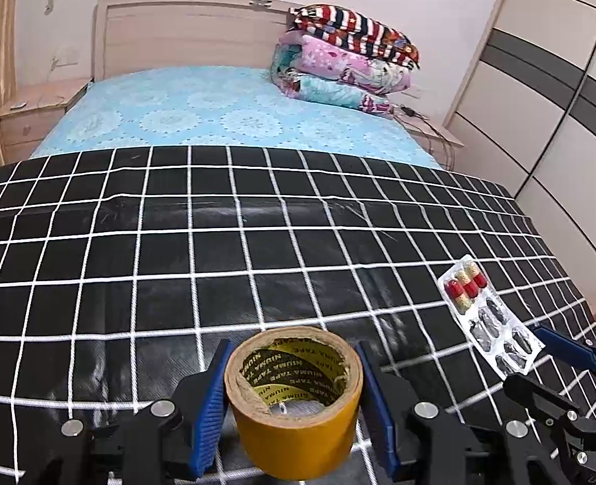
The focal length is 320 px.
**Question:** How far does the yellow tape roll lie from the point of view of this shot, in cm?
**Answer:** around 8 cm

**Question:** Find the black checked cloth and give the pixel.
**Answer:** (x=183, y=253)

**Question:** Is the distance from the camera to point (x=100, y=64) greater than the distance to point (x=46, y=306)?
**Answer:** yes

